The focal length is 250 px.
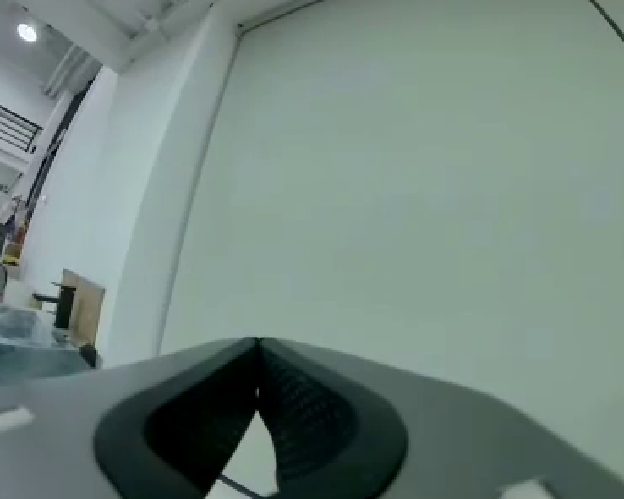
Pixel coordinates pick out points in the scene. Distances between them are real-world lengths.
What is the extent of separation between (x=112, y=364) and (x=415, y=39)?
5.002 ft

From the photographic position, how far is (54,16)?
756mm

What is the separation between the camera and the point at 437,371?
1.756 feet

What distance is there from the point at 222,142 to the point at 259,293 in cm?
64.0

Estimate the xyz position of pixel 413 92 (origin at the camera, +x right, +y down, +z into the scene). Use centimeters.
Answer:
(32.4, -45.8, 68.1)

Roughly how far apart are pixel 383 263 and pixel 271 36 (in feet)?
3.937

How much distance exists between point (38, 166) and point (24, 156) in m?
0.567

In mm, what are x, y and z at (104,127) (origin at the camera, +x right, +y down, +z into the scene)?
(-1332, -777, 1194)

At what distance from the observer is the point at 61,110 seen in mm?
3317

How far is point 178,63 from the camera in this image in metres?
0.959

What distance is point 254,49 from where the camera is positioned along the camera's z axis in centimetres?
102.9

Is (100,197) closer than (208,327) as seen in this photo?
No

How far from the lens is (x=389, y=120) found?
2.275ft

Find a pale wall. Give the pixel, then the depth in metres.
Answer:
(459,193), 0.591 metres

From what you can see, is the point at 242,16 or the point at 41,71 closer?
the point at 242,16

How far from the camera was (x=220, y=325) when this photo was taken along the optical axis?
759 mm

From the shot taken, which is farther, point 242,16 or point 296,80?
point 242,16

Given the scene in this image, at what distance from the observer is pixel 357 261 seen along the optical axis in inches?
25.64
